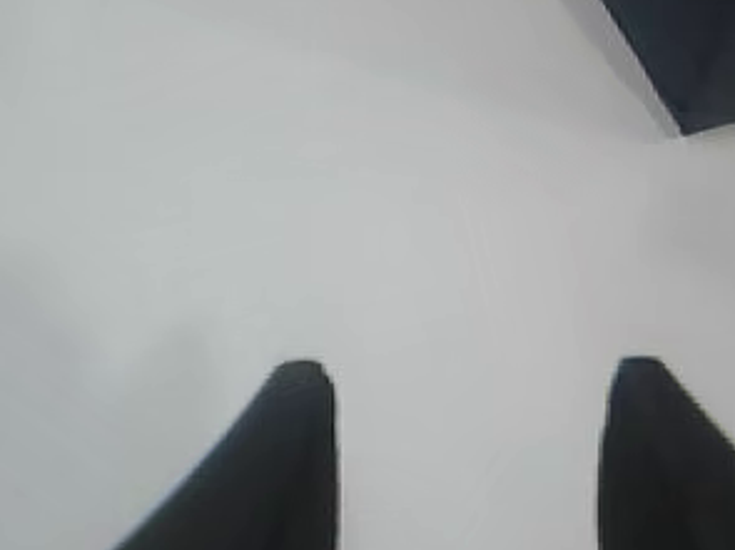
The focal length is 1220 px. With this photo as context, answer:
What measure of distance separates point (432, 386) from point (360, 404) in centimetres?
2.3

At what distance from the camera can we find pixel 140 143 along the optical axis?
44.8cm

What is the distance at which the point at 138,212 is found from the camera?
0.434 meters

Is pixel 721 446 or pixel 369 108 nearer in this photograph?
pixel 721 446

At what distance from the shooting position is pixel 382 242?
0.412 m

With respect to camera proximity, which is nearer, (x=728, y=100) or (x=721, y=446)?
(x=721, y=446)

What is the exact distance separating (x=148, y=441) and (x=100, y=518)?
0.026 metres

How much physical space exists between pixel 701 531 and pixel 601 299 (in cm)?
30.7

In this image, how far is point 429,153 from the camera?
42.6 cm

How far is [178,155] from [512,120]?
120 mm

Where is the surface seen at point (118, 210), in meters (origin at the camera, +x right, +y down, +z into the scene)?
(-0.087, -0.023, 0.436)

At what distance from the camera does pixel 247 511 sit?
9.1 cm

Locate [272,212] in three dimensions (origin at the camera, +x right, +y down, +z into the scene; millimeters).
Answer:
(-33, -22, 425)

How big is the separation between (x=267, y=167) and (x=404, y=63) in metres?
0.064

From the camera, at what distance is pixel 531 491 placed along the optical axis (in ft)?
1.199

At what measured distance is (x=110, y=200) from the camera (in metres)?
0.438

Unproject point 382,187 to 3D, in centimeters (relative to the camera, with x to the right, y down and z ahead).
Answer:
(0.5, -3.0, 42.3)

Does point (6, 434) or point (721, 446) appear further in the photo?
point (6, 434)

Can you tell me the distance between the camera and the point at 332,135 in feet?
1.431

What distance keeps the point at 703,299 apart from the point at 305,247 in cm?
13.2

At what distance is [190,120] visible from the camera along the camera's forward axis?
0.449 metres
